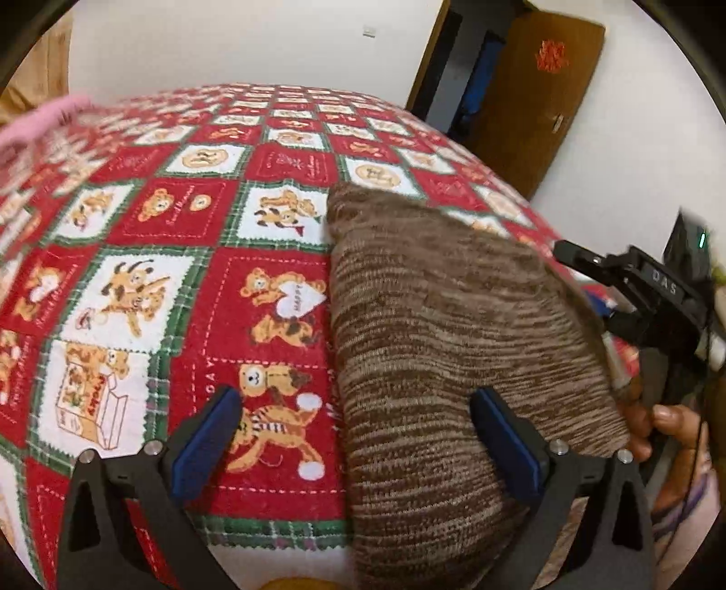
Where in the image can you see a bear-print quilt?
[159, 282]
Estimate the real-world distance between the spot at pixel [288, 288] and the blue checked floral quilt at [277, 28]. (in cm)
This image doesn't seem to have a blue checked floral quilt in it.
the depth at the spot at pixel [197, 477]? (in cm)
About 6 cm from the camera.
